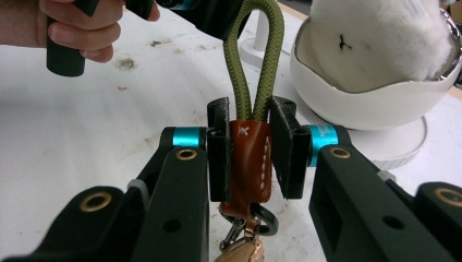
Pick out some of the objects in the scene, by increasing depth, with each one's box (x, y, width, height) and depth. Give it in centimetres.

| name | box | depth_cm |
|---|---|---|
| white ceramic bowl | [291, 16, 171, 114] | 17.7 |
| white plush toy | [311, 0, 140, 93] | 20.5 |
| white round base | [349, 117, 78, 53] | 22.3 |

